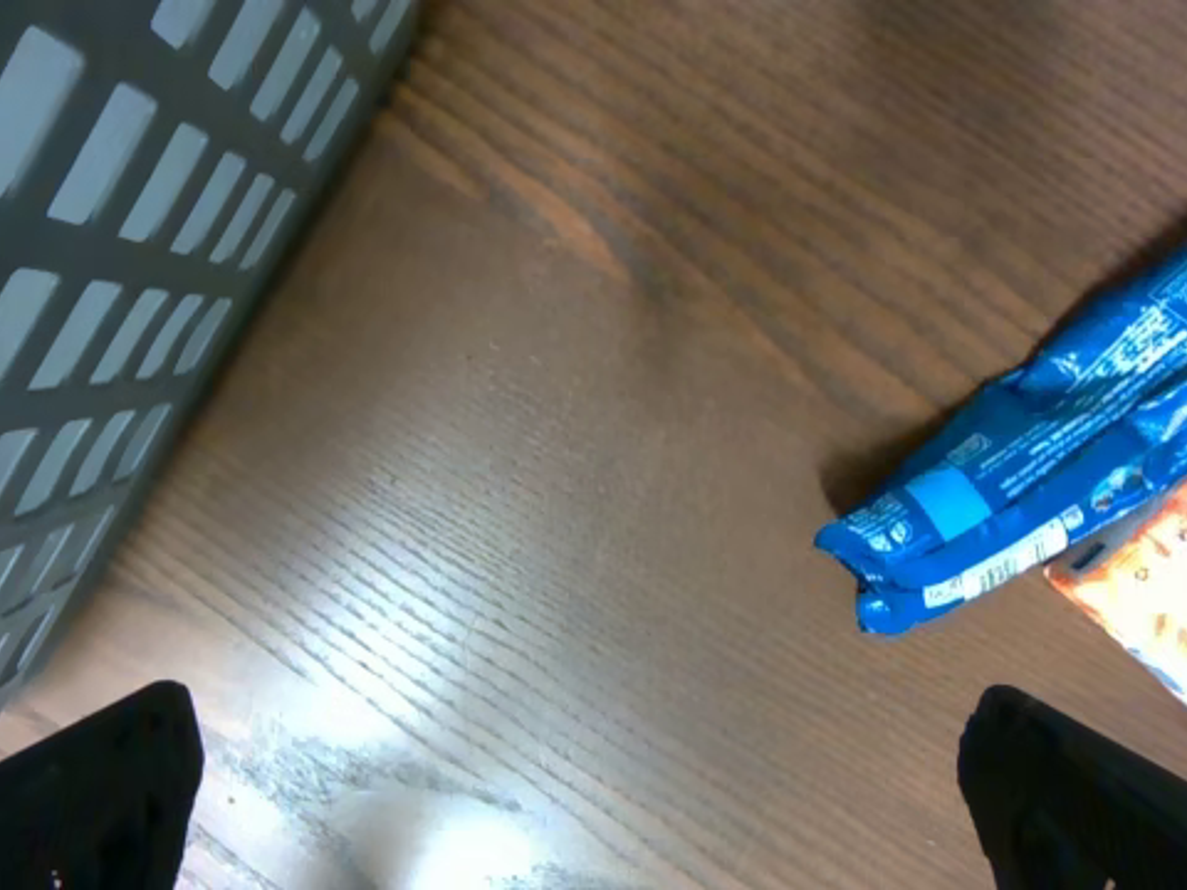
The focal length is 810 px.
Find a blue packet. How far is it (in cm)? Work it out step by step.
Location: (1099, 421)
Endpoints: (1041, 352), (1151, 495)
Size in the image = √((1151 − 1041)² + (495 − 352)²) = 180 px
Actual size ≈ 5.6 cm
Distance from the camera = focal length × actual size ÷ size in the image = 810 × 5.6 ÷ 180 = 25.2 cm
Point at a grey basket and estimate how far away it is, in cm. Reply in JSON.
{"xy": [60, 156], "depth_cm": 13.2}
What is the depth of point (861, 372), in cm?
28.0
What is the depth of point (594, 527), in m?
0.287
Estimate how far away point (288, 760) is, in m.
0.297
